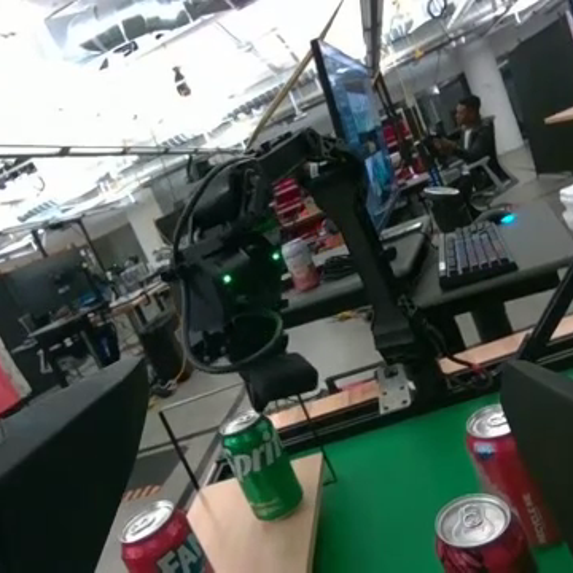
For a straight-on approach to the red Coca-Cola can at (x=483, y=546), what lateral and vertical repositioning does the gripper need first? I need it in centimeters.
right: 12.7 / down: 22.6
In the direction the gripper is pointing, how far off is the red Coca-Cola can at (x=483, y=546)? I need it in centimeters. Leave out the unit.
17.2
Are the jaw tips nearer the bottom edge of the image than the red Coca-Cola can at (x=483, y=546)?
no
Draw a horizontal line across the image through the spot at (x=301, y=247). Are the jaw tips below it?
yes
